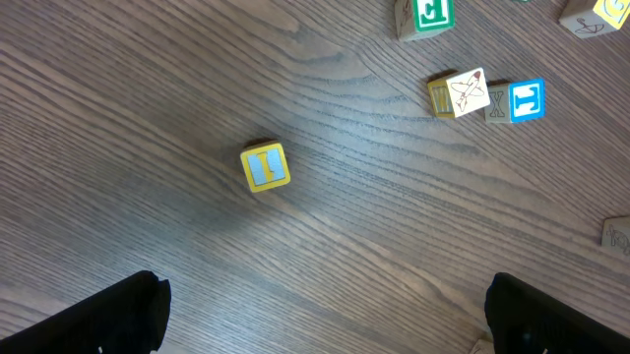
Q: In this wrist-cam shot, is the yellow-faced cube located at x=263, y=160 on the left or the right side of the fingers?
[1] right [2] left
A: [2] left
Q: Please report the distance between the lens and the yellow-faced cube located at x=263, y=160.
[1] 39 cm [2] 22 cm
A: [2] 22 cm
